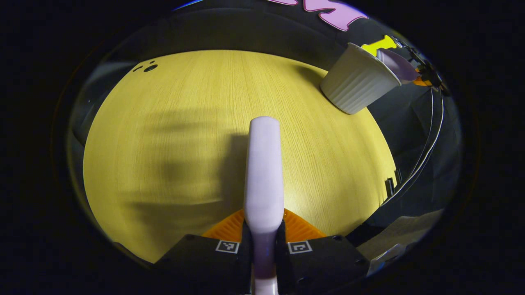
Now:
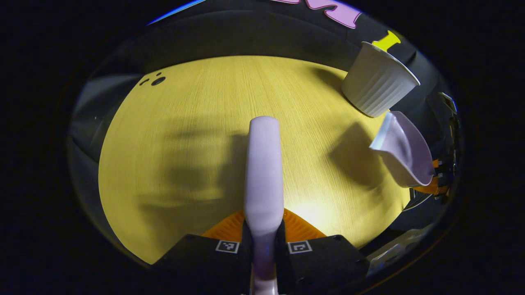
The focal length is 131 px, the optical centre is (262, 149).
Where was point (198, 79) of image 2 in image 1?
[187, 69]
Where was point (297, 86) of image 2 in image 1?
[278, 81]
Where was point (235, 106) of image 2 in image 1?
[218, 95]
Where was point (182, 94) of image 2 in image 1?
[171, 82]
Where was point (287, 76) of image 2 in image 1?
[271, 72]
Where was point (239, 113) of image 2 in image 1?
[221, 101]
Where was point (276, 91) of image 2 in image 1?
[257, 84]
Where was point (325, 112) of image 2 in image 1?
[302, 106]
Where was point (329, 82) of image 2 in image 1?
[310, 79]
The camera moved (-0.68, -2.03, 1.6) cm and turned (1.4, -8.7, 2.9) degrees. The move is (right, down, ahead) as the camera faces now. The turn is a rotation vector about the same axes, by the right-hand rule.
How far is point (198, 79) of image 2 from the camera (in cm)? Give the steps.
In image 1: (187, 69)
Lens distortion: too large to triangulate
Estimated depth: about 22.9 cm
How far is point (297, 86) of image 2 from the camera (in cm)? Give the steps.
In image 1: (278, 81)
Lens distortion: too large to triangulate
Estimated depth: about 24.4 cm
